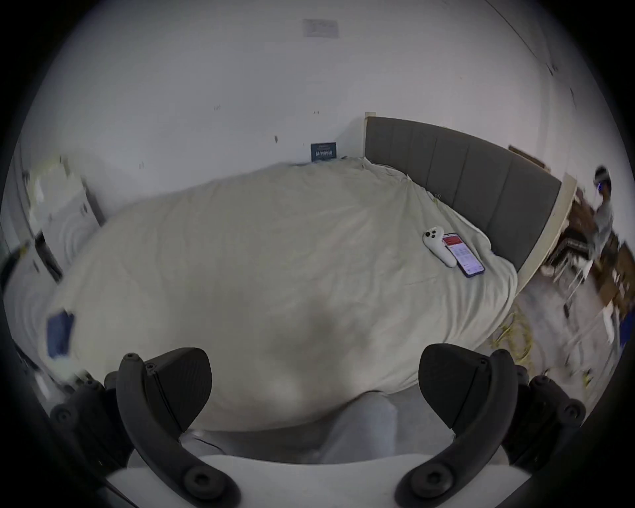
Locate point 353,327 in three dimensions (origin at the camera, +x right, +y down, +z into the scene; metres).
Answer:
(0.063, 0.128, 0.310)

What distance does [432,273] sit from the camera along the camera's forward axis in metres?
0.390

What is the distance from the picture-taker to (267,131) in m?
0.977

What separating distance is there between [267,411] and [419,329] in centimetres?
29.4

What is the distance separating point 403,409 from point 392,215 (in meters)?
0.518

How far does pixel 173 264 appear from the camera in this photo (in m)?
0.424

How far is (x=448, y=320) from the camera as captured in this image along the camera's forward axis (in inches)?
11.92

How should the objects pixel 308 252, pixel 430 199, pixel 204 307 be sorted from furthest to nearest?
pixel 430 199 → pixel 308 252 → pixel 204 307

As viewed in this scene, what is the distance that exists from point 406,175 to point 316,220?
21.21 inches

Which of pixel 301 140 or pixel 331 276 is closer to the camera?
pixel 331 276

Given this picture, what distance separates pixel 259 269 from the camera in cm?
41.7

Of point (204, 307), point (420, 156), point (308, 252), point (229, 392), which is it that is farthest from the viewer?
point (420, 156)

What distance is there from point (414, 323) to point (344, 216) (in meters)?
0.363

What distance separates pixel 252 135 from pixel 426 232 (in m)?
1.088

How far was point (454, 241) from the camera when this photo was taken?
0.459m

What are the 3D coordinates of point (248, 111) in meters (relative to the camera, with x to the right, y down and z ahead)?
(-0.414, -0.854, 0.862)

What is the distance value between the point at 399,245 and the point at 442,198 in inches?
13.30

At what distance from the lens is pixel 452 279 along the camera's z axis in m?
0.371

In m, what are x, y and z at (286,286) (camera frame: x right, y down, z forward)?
(-0.064, 0.066, 0.378)

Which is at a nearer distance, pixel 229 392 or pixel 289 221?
pixel 229 392

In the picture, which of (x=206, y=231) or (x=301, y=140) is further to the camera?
(x=301, y=140)

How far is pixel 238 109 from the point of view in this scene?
836 millimetres

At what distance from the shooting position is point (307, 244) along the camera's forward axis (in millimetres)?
473
